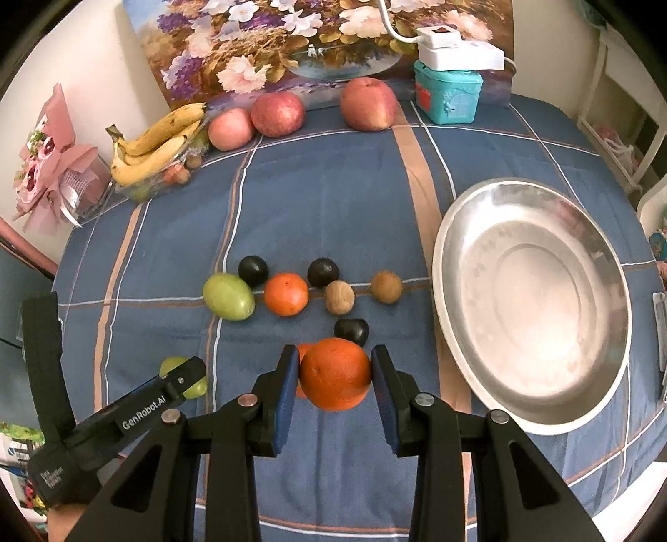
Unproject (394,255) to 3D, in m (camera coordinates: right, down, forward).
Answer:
(0.053, -0.026, 0.213)

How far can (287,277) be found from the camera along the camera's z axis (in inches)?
7.75

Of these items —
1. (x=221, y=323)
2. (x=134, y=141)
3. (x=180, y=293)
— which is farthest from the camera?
(x=134, y=141)

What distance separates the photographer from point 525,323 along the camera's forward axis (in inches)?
6.66

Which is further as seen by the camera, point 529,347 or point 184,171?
point 184,171

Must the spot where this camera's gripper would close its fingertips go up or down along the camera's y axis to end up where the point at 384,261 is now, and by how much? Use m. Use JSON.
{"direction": "up", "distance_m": 0.057}

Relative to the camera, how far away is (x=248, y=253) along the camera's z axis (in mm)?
242

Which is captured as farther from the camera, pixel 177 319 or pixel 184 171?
pixel 184 171

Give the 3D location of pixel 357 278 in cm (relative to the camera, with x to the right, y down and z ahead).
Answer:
(2.1, -0.6, 21.1)

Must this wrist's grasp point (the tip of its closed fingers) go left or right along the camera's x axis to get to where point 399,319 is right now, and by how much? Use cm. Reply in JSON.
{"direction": "right", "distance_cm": 5.0}

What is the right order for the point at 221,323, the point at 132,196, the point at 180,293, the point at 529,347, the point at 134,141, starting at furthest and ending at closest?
the point at 132,196 > the point at 134,141 > the point at 180,293 > the point at 221,323 > the point at 529,347

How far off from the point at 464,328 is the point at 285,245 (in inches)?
6.80

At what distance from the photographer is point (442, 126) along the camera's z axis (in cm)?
26.9

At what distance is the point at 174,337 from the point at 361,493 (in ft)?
0.737

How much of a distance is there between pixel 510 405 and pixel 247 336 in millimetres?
215

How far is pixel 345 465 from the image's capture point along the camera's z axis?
156 millimetres

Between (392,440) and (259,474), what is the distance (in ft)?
0.521

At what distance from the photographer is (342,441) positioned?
164mm

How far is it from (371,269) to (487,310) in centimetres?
10.5

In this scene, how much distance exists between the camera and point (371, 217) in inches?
9.05

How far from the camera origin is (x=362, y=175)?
24.8cm

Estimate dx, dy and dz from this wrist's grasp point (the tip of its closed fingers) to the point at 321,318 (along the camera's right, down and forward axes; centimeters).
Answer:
(-1.0, -1.1, 7.5)

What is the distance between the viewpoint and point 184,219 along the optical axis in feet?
0.933

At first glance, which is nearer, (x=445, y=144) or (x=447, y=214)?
(x=447, y=214)

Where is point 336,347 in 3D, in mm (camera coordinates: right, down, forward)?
(2, 27, 111)

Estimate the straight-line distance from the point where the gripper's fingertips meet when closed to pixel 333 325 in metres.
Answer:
0.071

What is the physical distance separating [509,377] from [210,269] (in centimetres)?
29.2
